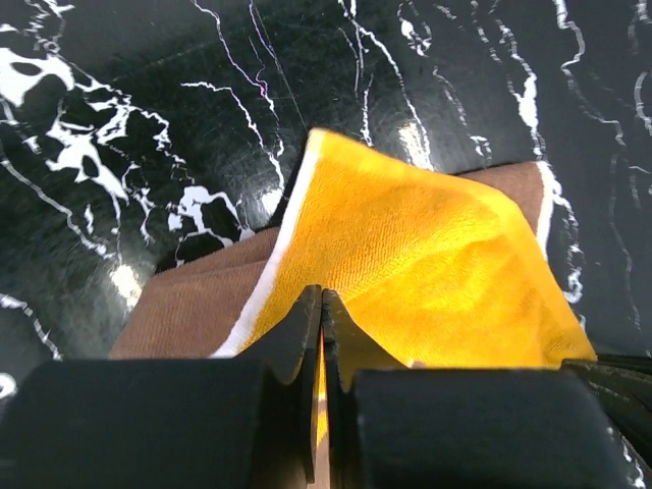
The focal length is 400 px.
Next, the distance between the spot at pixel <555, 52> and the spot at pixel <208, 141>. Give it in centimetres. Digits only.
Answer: 20
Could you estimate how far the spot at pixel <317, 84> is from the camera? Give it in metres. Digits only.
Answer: 0.19
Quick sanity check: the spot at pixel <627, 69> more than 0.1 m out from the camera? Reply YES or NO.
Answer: YES
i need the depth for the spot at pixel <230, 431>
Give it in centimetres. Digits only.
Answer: 3
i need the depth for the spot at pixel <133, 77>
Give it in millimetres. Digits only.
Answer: 169
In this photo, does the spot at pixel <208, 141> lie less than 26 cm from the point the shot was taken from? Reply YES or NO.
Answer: YES
